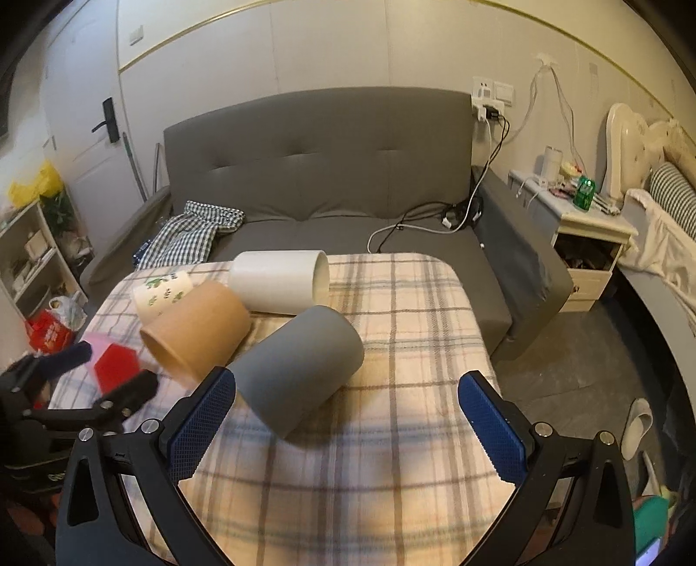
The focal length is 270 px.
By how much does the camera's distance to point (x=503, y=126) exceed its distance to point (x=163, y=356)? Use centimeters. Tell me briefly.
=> by 48.1 centimetres
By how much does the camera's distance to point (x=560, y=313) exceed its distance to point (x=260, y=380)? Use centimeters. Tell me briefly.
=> by 72.0 centimetres
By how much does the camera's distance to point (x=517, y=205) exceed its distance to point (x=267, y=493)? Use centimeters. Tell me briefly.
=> by 46.6 centimetres
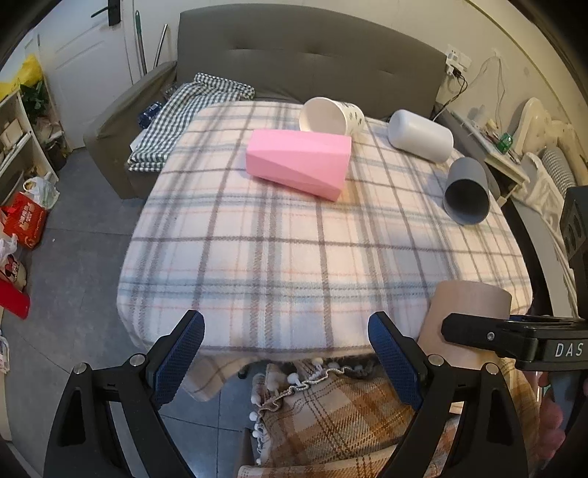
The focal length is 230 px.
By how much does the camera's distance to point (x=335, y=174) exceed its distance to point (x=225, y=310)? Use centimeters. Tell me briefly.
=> by 2.7 centimetres
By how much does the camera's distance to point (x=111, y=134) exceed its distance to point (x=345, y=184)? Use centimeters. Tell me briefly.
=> by 22.0 centimetres
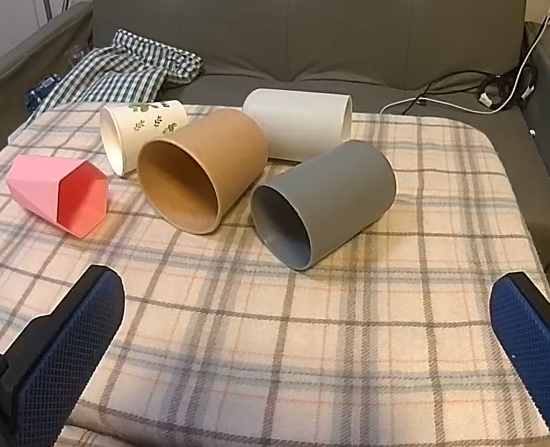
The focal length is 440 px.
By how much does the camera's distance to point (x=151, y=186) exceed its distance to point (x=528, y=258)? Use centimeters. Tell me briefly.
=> by 5.3 centimetres
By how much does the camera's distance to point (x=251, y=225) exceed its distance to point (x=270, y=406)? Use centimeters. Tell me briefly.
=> by 12.2 centimetres
